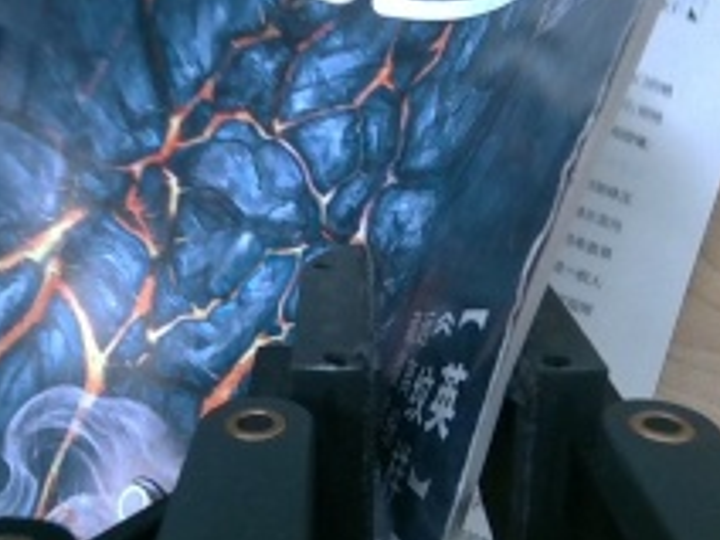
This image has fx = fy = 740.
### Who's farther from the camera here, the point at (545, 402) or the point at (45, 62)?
the point at (45, 62)

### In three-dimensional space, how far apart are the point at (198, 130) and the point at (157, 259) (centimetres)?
about 2.7 cm

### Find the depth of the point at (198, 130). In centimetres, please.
about 14.4 cm

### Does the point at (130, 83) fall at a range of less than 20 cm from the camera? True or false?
true

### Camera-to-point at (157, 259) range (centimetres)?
about 14.5 cm

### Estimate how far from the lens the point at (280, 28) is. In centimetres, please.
about 14.2 cm

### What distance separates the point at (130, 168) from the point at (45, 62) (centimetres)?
about 2.8 cm

